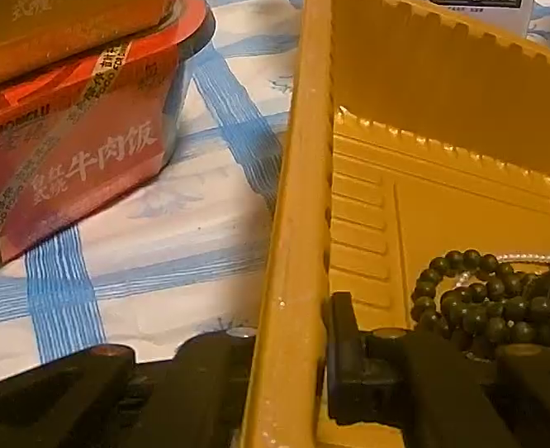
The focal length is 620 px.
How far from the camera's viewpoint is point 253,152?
13.53 inches

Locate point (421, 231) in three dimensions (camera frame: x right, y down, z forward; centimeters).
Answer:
(6.2, 0.4, 25.8)

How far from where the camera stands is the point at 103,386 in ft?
0.26

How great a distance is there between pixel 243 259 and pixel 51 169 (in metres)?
0.09

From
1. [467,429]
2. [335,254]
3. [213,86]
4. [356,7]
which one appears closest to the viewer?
[467,429]

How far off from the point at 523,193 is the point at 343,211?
119mm

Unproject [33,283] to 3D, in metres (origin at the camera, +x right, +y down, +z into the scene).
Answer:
(-0.106, 0.028, 0.257)

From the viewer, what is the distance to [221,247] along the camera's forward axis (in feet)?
0.93

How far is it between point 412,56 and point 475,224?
9.0 centimetres

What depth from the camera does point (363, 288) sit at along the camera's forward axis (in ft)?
0.73

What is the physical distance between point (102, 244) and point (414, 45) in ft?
0.59

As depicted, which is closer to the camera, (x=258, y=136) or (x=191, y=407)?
(x=191, y=407)

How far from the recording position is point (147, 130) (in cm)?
29.6

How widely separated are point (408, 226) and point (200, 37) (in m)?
0.14

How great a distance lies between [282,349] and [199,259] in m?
0.17

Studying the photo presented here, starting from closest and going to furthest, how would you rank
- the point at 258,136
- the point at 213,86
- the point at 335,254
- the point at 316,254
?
the point at 316,254 → the point at 335,254 → the point at 258,136 → the point at 213,86

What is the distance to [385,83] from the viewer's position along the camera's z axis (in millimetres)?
303

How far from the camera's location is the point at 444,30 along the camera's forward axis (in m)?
0.29

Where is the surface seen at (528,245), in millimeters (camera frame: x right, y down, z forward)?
(119, 12, 274)

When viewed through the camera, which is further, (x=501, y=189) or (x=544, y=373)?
(x=501, y=189)

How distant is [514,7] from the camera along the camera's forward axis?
361 millimetres

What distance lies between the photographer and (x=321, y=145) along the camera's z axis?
171mm

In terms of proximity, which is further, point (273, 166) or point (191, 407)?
point (273, 166)
